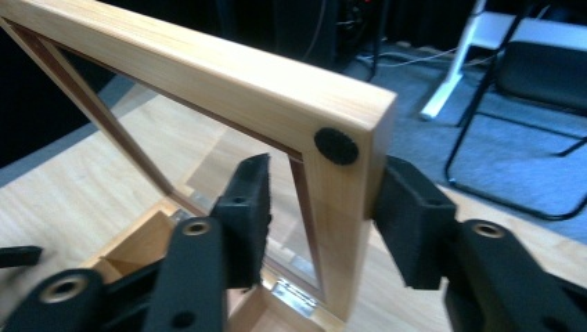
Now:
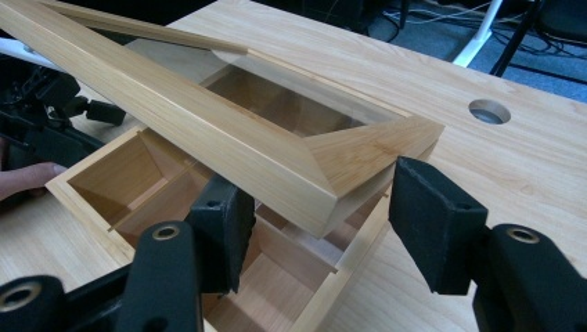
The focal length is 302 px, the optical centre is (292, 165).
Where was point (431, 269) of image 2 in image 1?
on the gripper
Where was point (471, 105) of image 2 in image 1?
hidden
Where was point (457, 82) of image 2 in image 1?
hidden
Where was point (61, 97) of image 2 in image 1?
out of view
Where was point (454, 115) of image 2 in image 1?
hidden
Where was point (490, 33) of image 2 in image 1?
[460, 76]
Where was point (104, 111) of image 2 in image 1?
[13, 257]
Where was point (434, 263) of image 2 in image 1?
on the gripper
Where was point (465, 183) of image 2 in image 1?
out of view
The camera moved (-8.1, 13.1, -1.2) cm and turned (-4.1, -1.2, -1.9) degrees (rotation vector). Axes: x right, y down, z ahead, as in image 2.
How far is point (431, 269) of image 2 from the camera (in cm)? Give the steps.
In image 1: it moves with the camera, so can't triangulate
Estimated depth ≈ 7.8 cm
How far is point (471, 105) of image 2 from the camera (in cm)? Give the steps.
In image 1: hidden, so can't triangulate
Estimated depth ≈ 40.1 cm
